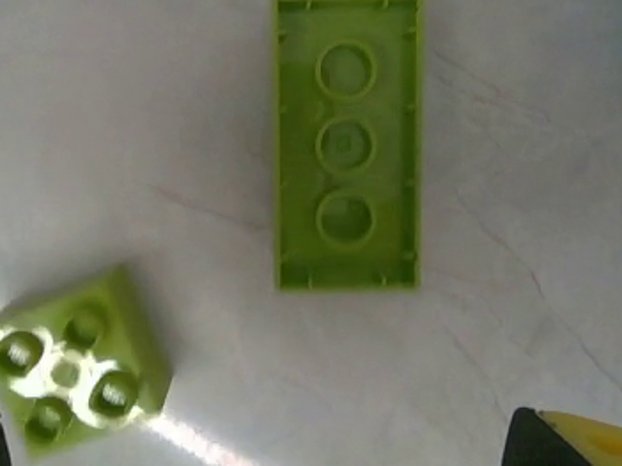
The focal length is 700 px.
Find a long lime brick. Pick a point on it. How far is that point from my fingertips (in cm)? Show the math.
Where the fingertips would meet: pixel (254, 451), depth ≈ 9.3 cm
Long lime brick: pixel (346, 142), depth ≈ 15.1 cm
Ahead = object depth − fingertip depth = 15.1 − 9.3 = 5.8 cm
Right of the fingertips ≈ 2.1 cm
Down from the fingertips ≈ -4.5 cm
Straight-line distance = √(ahead² + right² + down²) = √(5.8² + 2.1² + (-4.5)²) = 7.6 cm
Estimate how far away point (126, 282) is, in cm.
16.2
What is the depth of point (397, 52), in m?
0.148
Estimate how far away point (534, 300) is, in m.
0.164
